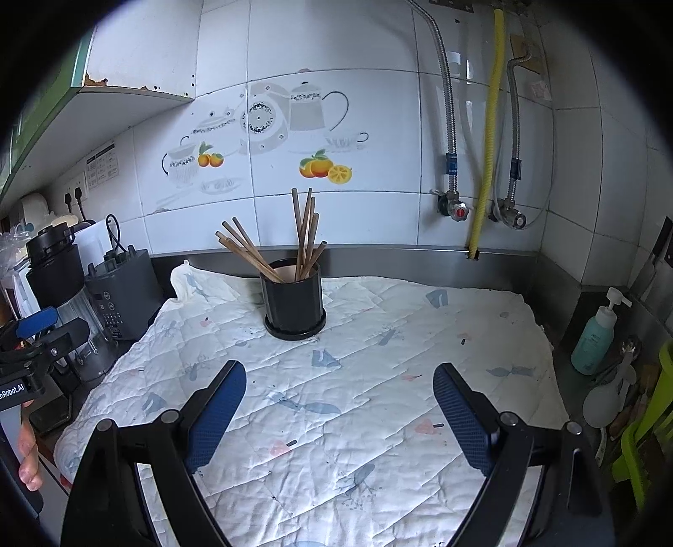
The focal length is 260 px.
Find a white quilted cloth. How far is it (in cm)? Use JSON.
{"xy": [337, 447], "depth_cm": 26.0}
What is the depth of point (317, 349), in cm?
41.6
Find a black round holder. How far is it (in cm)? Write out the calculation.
Position in the image: (295, 314)
Edges: (265, 307), (322, 299)
Span in pixels = √((322 - 265)² + (307 - 299)²) = 58 px
Physical span ≈ 9.7 cm
Distance = focal length × physical span / span in pixels = 260 × 9.7 / 58 = 43.5 cm
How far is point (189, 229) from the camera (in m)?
0.523
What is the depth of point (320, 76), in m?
0.358
